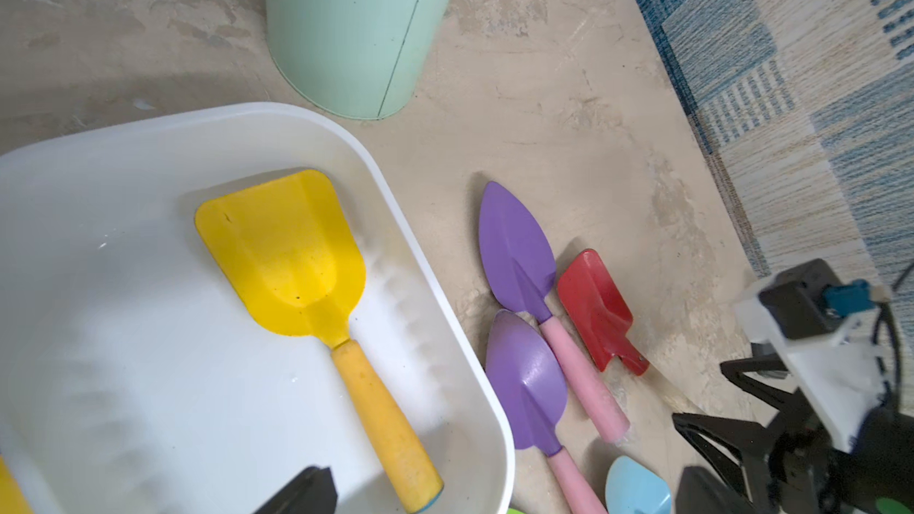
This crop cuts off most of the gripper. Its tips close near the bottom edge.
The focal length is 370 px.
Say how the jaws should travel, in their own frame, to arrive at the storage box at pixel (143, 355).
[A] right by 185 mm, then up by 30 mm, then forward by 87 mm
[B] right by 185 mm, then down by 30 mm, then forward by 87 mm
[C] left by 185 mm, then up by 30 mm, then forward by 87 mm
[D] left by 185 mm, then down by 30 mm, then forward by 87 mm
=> D
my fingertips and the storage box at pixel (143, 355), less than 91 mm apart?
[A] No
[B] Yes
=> A
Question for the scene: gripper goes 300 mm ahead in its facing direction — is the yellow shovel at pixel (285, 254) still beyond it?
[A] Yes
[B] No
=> B
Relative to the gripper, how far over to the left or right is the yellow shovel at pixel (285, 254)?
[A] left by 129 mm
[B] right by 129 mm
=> A
